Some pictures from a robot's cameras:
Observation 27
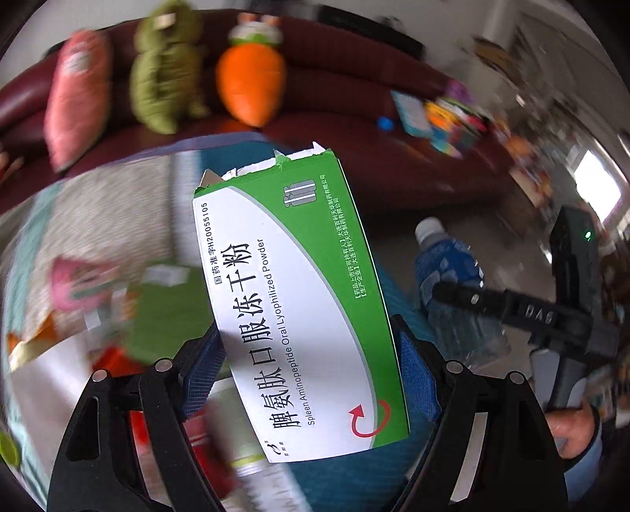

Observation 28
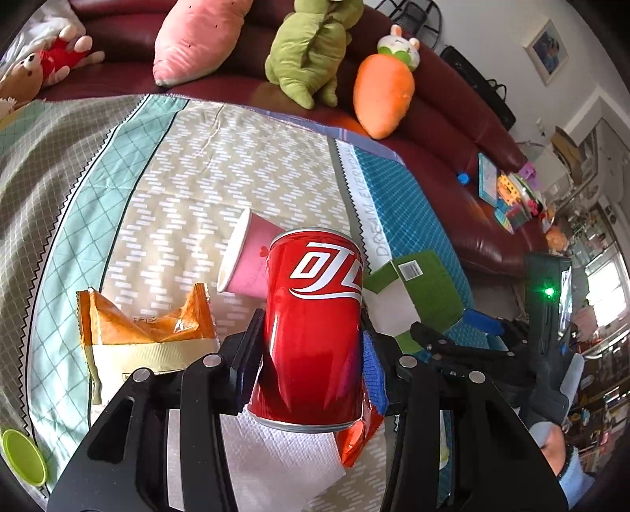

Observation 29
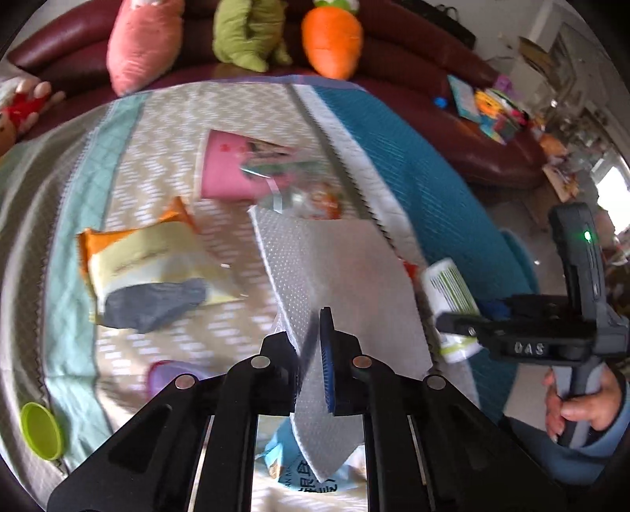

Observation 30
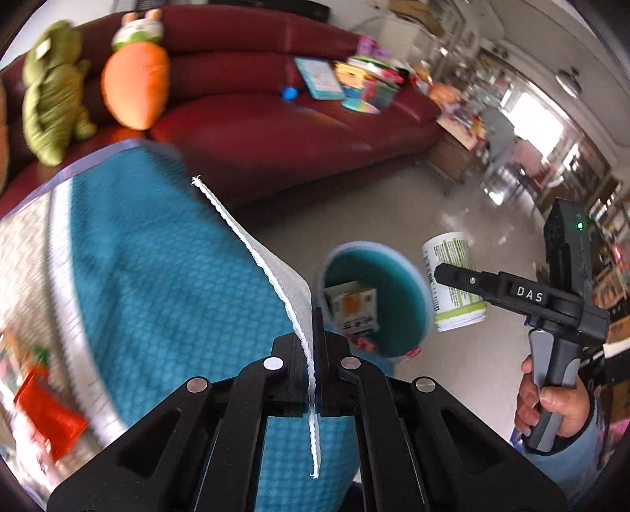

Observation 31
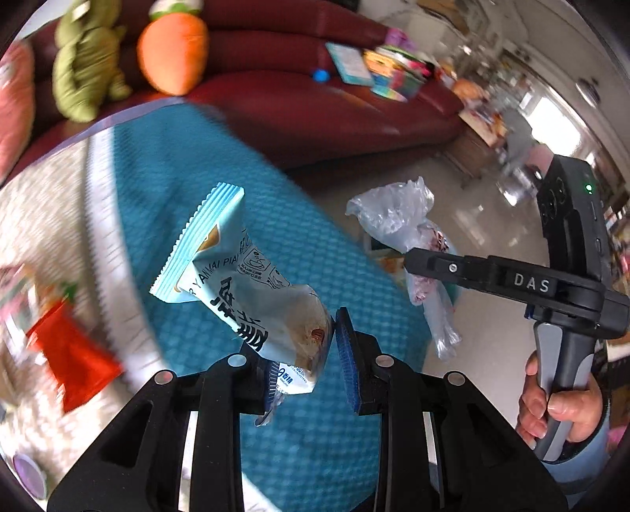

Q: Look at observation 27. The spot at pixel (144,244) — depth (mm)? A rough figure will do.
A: 279mm.
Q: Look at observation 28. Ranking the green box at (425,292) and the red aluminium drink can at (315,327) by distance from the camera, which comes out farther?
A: The green box.
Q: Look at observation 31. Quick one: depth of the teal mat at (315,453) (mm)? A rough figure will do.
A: 153mm.
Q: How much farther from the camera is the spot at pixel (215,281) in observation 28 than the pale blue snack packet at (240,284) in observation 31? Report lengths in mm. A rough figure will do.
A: 131mm.
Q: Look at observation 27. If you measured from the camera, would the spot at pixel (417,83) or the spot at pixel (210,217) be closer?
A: The spot at pixel (210,217).
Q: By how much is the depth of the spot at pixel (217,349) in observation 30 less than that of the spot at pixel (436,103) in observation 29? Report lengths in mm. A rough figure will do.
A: 778mm.
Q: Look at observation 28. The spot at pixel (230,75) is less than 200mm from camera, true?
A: No.
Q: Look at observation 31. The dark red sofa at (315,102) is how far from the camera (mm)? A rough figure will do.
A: 655mm.
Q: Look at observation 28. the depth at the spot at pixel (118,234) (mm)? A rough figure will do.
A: 185mm.
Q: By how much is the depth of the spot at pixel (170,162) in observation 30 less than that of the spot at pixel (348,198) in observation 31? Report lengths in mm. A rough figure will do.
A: 657mm.
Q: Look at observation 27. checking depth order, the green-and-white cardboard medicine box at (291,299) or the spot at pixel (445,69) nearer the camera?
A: The green-and-white cardboard medicine box at (291,299).
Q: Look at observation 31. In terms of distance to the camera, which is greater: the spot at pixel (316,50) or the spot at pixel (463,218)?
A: The spot at pixel (463,218).
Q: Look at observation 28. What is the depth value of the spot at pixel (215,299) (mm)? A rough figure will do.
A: 202mm.
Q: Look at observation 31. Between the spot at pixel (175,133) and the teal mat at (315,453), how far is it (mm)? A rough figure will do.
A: 467mm.
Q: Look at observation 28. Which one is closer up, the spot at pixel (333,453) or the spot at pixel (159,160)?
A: The spot at pixel (333,453).
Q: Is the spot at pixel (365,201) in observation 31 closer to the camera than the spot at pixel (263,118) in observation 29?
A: Yes.
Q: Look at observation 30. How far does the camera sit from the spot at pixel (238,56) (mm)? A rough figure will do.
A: 768mm.
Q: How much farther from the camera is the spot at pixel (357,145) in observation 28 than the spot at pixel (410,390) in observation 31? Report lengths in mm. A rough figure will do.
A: 417mm.
